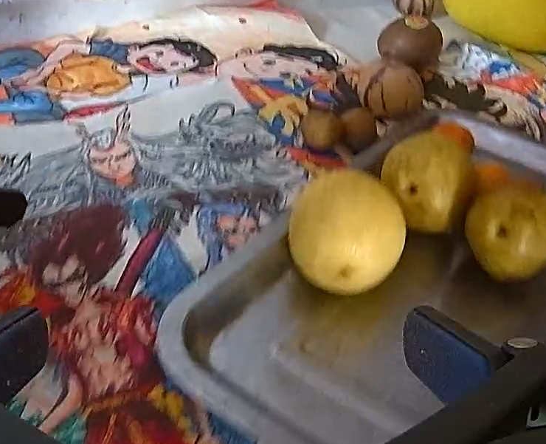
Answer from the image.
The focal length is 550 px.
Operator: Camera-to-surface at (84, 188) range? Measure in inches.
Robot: 12.3
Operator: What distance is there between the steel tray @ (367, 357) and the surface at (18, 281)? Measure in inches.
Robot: 6.4
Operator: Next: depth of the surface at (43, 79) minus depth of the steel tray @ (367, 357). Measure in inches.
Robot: 7.0
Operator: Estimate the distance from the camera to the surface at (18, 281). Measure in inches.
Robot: 9.4
